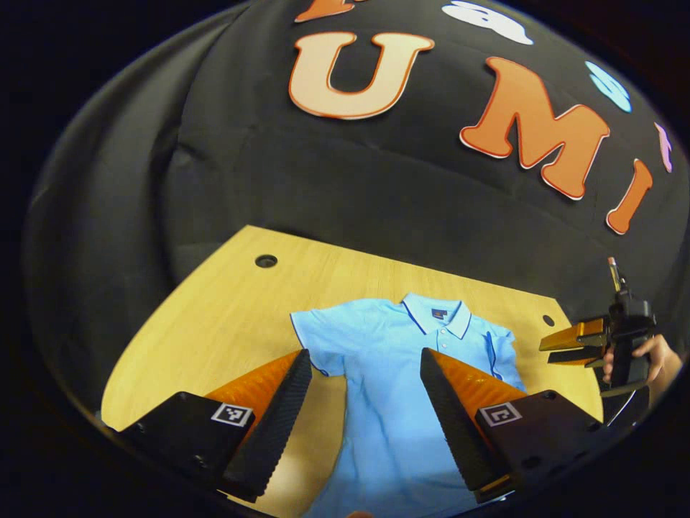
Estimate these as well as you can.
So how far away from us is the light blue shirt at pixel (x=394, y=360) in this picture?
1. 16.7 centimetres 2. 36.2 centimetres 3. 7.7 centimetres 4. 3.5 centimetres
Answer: 2
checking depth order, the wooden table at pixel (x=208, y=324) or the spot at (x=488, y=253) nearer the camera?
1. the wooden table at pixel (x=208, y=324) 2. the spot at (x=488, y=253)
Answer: 1
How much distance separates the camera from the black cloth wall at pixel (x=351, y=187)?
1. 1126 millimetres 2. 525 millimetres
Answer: 2
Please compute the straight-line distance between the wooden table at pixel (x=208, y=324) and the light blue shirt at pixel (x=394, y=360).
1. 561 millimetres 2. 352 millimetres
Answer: 2
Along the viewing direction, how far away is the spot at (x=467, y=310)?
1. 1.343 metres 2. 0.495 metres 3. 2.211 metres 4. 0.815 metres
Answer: 2
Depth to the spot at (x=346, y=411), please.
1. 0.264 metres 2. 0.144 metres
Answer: 1
